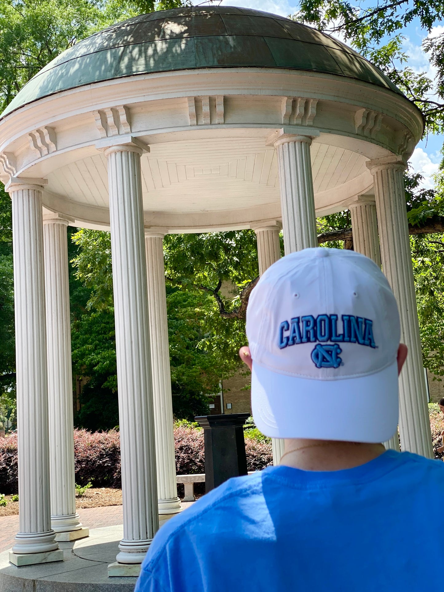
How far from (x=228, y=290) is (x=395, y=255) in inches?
1185

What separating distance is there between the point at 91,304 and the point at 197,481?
8.89 m

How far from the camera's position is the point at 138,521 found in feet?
28.3

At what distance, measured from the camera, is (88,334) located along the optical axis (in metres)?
32.5

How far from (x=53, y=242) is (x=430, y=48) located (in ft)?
29.7

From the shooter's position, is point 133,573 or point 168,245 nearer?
point 133,573

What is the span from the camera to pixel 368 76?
32.7 feet

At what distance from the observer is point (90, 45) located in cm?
1021

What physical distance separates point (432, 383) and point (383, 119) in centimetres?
4004

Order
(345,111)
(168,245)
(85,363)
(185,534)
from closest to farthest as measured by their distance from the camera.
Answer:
(185,534) < (345,111) < (168,245) < (85,363)

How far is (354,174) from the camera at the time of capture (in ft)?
42.9

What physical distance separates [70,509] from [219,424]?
332 cm

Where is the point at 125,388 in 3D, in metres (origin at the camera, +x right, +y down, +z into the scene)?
(-1.26, 1.22, 8.94)

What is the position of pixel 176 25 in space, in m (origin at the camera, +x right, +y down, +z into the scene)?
(-0.67, -3.94, 9.93)

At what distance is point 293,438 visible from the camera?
1.62 metres

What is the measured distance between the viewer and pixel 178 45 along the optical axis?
30.8 feet

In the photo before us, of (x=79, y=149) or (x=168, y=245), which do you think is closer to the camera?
(x=79, y=149)

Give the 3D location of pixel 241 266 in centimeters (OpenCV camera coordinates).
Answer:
(60, -90, 2064)

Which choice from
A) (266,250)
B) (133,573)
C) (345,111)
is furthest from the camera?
(266,250)

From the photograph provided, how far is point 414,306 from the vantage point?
1079 centimetres

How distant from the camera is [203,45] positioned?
9.31 metres

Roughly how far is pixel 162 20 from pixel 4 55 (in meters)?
22.4

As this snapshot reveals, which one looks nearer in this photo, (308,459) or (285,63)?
(308,459)
